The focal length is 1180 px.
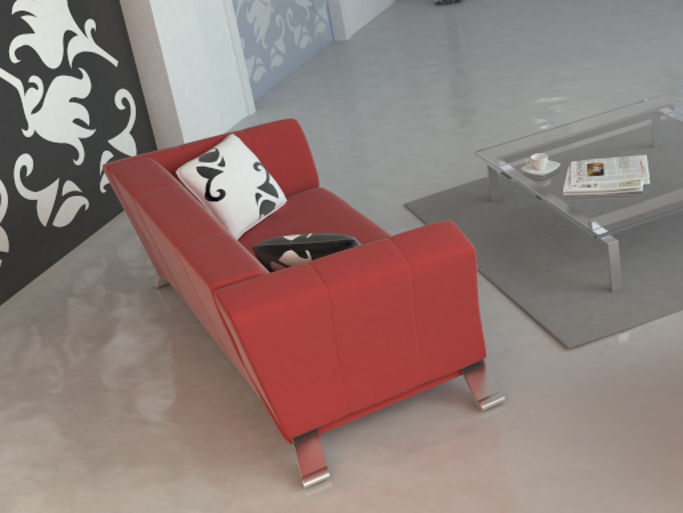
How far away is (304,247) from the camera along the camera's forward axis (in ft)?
13.9

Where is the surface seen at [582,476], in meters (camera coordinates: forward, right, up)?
(3.91, 0.79, -0.72)

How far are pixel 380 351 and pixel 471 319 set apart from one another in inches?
14.7

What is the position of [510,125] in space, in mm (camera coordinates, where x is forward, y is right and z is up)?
(6783, 979, 756)

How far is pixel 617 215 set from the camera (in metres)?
4.89

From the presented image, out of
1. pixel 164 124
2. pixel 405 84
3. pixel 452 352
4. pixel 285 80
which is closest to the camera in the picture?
pixel 452 352

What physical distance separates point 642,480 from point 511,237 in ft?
6.10

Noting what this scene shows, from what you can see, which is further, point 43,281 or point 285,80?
point 285,80

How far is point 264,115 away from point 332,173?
50.1 inches

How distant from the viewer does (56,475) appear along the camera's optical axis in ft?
14.7

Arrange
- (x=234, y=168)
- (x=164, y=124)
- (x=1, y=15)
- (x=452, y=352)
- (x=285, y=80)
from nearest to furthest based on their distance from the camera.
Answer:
(x=452, y=352), (x=234, y=168), (x=1, y=15), (x=164, y=124), (x=285, y=80)

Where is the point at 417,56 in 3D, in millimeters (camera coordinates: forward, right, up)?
(8261, 536, 1410)

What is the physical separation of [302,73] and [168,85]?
1887mm

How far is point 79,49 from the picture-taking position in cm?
623

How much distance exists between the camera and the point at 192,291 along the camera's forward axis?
4545 millimetres

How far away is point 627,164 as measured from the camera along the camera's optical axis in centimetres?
524

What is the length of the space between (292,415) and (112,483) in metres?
0.75

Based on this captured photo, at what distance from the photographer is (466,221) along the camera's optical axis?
5.74 m

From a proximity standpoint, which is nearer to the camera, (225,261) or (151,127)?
(225,261)

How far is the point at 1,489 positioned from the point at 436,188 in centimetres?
275

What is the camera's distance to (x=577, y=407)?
4.25 meters

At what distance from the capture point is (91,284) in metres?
5.88

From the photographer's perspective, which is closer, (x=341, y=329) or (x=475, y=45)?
(x=341, y=329)
